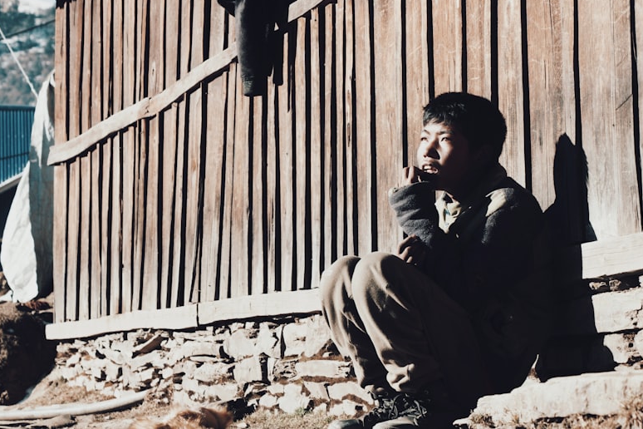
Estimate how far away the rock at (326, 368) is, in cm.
598.0
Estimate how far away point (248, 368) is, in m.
6.863
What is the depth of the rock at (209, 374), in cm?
736.7
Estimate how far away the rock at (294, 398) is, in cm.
626.2
